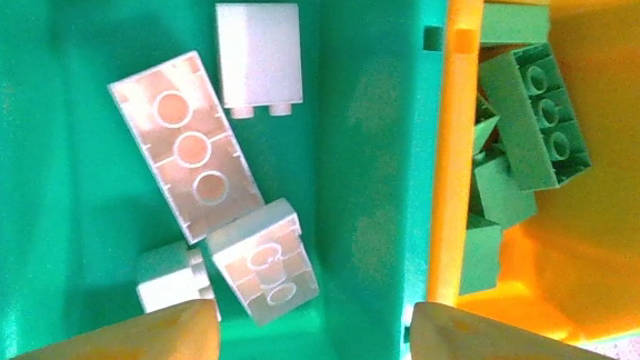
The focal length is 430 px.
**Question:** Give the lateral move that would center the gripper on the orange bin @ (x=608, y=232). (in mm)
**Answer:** Right 133 mm.

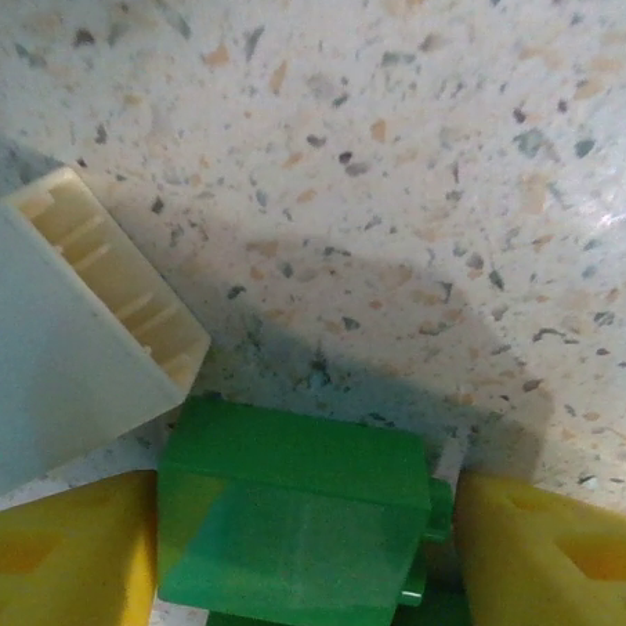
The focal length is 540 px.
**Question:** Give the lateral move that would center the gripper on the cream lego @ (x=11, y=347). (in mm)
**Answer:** Left 37 mm.

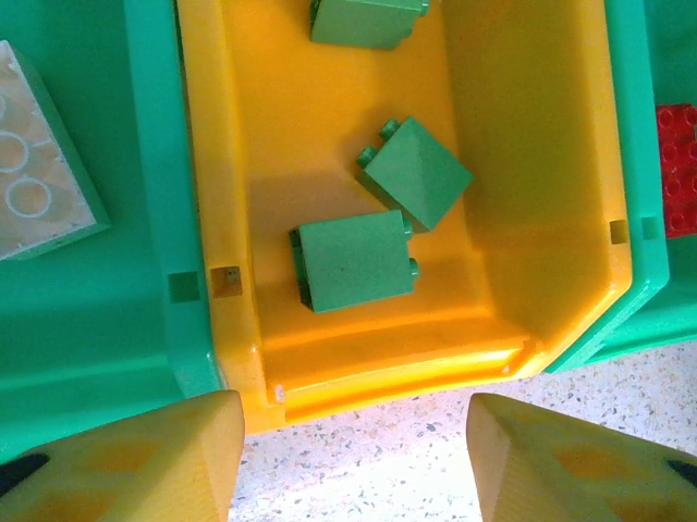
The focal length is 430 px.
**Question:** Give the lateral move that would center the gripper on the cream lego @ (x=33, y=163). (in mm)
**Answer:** Left 106 mm.

